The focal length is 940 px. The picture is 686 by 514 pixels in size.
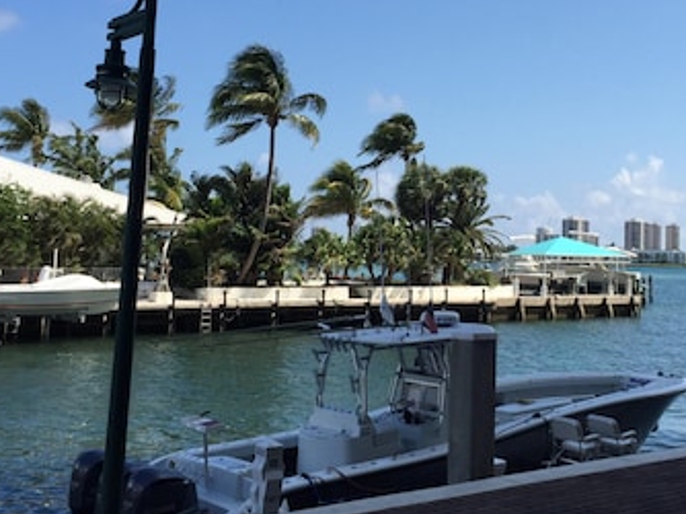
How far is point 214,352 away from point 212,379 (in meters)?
6.70

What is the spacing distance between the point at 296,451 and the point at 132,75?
20.6ft

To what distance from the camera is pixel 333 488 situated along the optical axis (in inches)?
410

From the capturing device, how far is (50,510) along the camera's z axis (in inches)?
524

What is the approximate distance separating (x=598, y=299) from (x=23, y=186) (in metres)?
31.8

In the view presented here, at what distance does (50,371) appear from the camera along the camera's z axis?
27.9 meters

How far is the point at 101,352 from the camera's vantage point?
108 ft

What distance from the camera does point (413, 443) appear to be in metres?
12.0

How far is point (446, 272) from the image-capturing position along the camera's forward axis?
60.0 m

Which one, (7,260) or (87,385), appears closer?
(87,385)

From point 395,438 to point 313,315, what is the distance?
31665 millimetres

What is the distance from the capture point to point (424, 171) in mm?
64124

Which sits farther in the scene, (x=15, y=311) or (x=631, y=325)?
(x=631, y=325)

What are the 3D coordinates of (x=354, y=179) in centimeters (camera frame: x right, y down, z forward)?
(69, -448, 5479)

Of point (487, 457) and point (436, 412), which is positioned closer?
point (487, 457)

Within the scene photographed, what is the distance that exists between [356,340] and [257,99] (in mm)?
37488

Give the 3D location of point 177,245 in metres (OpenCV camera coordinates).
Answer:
(-7.62, -0.59, 45.39)

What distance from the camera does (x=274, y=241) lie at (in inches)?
1987

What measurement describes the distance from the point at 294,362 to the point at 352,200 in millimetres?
24128

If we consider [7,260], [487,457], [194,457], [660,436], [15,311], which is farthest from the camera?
[7,260]

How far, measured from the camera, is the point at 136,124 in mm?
7020

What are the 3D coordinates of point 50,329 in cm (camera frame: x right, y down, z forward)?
(-1060, 259, 3650)

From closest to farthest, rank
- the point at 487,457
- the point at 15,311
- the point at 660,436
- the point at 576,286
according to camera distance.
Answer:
the point at 487,457 < the point at 660,436 < the point at 15,311 < the point at 576,286
